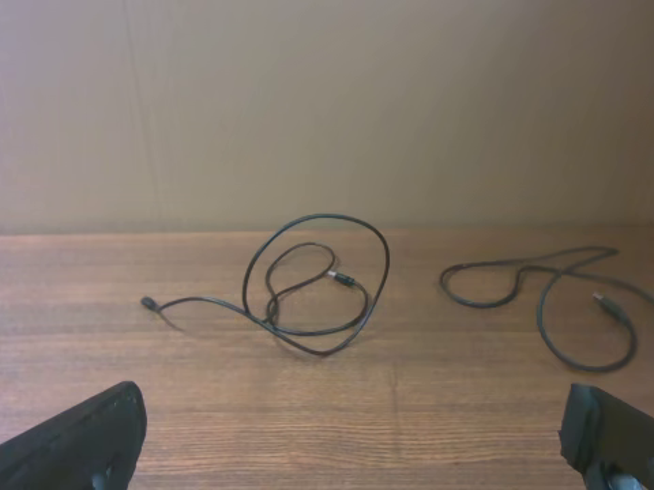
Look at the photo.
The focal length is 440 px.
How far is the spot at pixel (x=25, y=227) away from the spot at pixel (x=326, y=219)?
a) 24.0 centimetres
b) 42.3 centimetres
b
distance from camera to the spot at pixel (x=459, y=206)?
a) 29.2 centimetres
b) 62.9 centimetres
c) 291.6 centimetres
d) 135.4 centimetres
b
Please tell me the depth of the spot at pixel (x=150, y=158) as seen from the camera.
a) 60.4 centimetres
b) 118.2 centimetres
a
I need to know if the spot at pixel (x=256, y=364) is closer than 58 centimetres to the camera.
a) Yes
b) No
a
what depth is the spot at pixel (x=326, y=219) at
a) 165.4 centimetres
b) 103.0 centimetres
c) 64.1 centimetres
c
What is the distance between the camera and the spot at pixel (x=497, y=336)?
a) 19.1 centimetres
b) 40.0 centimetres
b
